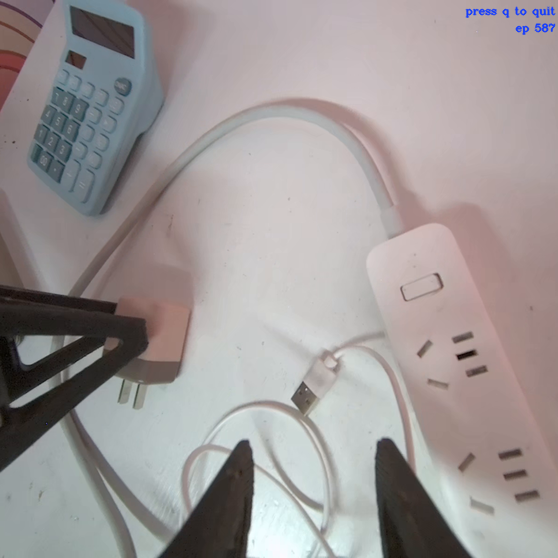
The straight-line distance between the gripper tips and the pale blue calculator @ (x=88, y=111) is 29.2 cm.
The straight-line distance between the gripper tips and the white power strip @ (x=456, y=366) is 6.5 cm.
